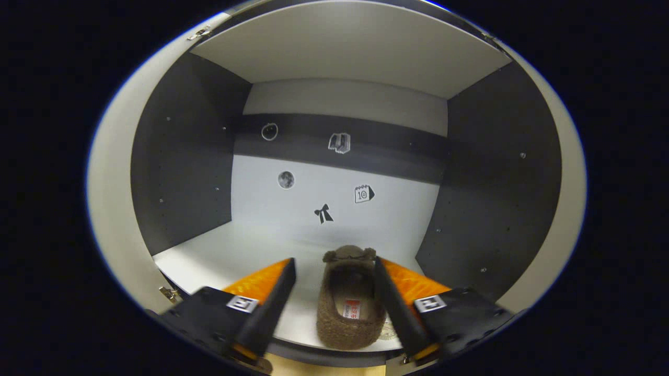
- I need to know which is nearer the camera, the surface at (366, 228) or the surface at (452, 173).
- The surface at (452, 173)
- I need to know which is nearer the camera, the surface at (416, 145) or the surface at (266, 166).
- The surface at (416, 145)
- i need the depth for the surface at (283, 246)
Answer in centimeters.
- Around 34.1 centimeters
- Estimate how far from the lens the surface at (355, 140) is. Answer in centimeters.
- Around 31.5 centimeters
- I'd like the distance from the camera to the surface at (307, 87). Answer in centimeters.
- Around 30.5 centimeters
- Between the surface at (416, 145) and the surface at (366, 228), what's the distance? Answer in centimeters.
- Around 22.4 centimeters
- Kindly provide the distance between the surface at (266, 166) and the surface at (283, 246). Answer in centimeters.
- Around 20.6 centimeters
